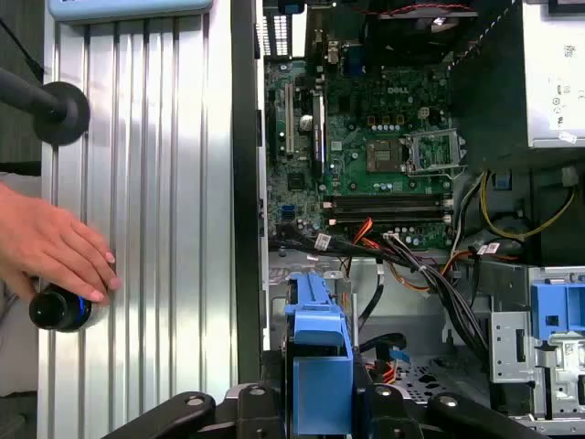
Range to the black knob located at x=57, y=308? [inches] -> Approximately 16.6 inches.
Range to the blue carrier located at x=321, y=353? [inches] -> Approximately 5.1 inches.
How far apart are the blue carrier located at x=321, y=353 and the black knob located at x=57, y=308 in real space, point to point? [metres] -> Approximately 0.410 metres.
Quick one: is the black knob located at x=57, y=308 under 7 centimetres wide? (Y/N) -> Y.
